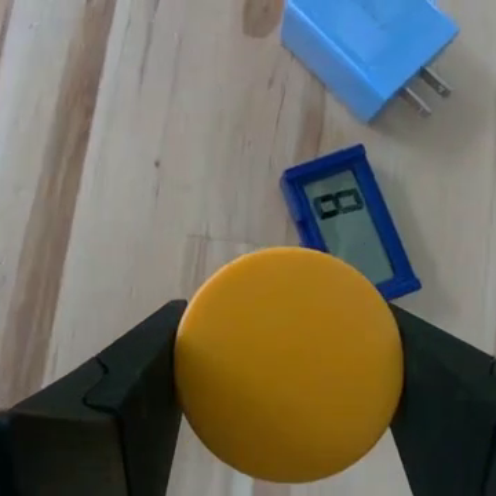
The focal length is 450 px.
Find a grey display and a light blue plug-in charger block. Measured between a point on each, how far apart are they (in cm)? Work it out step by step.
Grey display: at (352, 219), depth ≈ 17.8 cm
Light blue plug-in charger block: at (371, 50), depth ≈ 17.2 cm
Difference in the image plane ≈ 6.6 cm
Depth difference = 17.8 - 17.2 = 0.6 cm
Straight-line distance = sqrt(difference in the image plane^2 + depth difference^2) = sqrt(6.6^2 + 0.6^2) = 6.6 cm
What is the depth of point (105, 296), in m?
0.18
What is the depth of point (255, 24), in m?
0.20
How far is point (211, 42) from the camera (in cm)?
19.9
